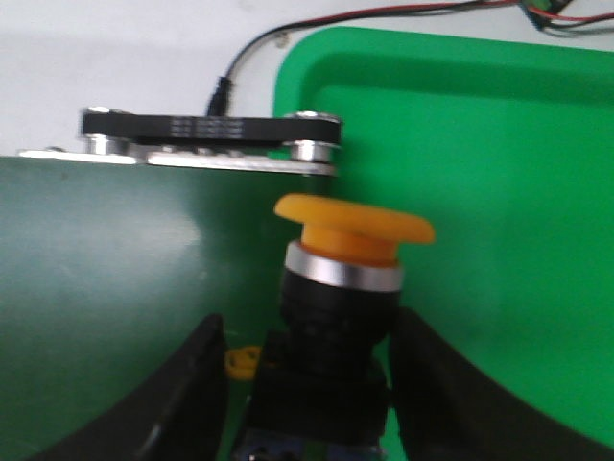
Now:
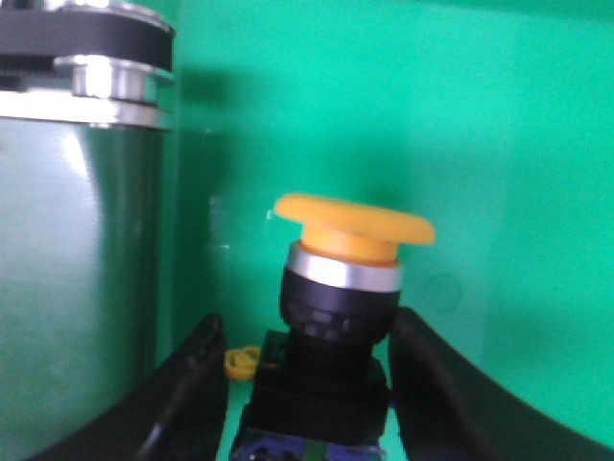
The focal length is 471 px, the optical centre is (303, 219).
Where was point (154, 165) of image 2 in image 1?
[329, 198]
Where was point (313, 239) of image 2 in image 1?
moved
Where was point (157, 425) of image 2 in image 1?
on the gripper
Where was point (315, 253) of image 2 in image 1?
moved
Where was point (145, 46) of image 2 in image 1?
[328, 133]
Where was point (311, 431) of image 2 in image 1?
moved
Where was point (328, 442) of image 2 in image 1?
moved
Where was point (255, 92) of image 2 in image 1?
[358, 152]
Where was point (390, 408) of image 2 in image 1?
on the gripper
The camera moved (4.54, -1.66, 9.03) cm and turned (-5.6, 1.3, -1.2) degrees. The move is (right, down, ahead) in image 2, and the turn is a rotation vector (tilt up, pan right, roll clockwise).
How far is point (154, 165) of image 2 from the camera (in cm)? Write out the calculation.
Same point in image 1: (329, 198)
Lens distortion: small
Corrected for the turn = (329, 198) rotated by (5.6, -1.3, 1.2) degrees = (319, 152)
Disparity in x = 319 − 154 = 165 px
Pixels from centre = 319 − 303 = 16 px
Depth = (focal length × move right − pixels from centre × move ahead) ÷ disparity = (471 × 4.54 − 16 × 9.03) ÷ 165 = (2138.34 − 144.48) ÷ 165 = 1993.86 ÷ 165 = 12.1 cm
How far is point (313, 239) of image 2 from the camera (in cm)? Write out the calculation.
Same point in image 1: it moved, so can't triangulate
Depth by eye ≈ 11.7 cm
